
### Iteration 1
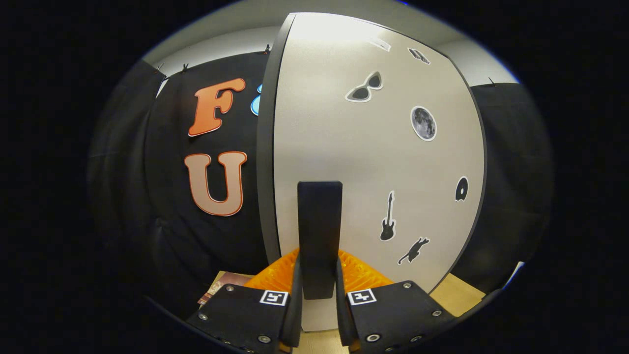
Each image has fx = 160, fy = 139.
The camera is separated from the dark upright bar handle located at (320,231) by 111 mm.
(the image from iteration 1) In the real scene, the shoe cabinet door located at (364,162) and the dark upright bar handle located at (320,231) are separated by 77 mm, point to point.
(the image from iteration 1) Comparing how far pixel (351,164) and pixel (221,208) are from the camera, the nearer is pixel (351,164).

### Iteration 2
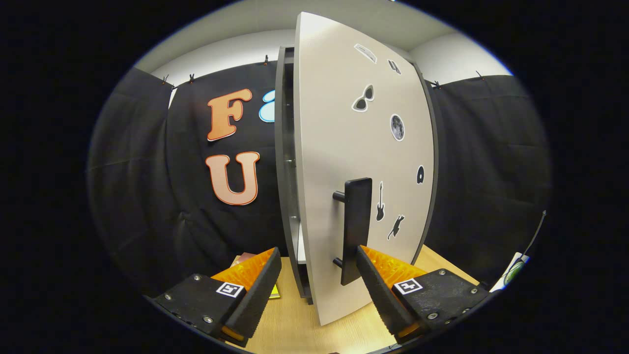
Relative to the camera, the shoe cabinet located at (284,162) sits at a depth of 303 mm.
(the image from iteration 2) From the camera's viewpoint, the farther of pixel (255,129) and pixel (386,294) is pixel (255,129).

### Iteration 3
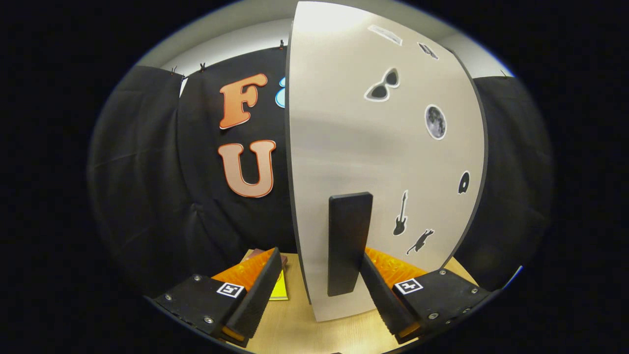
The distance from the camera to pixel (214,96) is 569 mm.
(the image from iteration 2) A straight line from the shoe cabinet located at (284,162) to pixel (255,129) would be 519 mm long.
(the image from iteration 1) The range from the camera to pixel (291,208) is 132 mm.
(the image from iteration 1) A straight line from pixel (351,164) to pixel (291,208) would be 66 mm long.
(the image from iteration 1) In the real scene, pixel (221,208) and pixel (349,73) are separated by 617 mm, point to point.
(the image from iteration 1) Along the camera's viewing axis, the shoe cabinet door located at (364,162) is 137 mm out.
